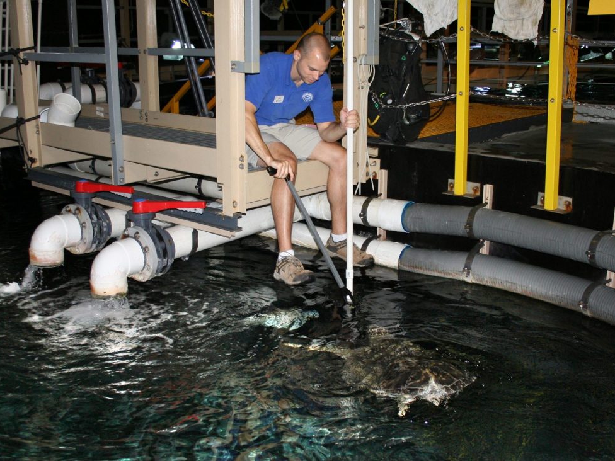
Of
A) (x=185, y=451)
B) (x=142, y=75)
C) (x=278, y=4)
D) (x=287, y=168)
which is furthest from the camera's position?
(x=278, y=4)

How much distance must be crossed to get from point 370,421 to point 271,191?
1.94 meters

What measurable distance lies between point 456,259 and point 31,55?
3.42m

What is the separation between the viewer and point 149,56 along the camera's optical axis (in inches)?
240

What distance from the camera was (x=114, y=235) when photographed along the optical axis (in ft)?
18.2

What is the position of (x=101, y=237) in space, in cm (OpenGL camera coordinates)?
(-155, -5, -535)

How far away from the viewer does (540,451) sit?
2.94m

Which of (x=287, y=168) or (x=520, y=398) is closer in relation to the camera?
(x=520, y=398)

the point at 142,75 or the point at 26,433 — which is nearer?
the point at 26,433

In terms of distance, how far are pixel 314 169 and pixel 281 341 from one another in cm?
143

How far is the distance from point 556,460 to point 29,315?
3.17 meters

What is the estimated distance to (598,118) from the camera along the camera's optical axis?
690 cm

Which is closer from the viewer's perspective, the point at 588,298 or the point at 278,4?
the point at 588,298

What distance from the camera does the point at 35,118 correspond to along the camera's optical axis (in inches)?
212

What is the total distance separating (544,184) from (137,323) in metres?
2.82

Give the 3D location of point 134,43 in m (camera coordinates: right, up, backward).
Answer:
(-3.03, 3.29, -12.46)

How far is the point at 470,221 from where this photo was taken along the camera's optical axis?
491 cm

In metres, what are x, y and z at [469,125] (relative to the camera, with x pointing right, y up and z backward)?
(1.36, 0.89, -5.94)

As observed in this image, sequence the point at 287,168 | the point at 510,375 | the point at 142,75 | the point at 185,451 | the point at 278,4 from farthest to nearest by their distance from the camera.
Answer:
1. the point at 278,4
2. the point at 142,75
3. the point at 287,168
4. the point at 510,375
5. the point at 185,451

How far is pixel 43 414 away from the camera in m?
3.27

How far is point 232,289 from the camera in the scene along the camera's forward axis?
16.1 feet

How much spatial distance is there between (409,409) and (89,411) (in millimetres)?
1482

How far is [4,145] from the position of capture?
246 inches
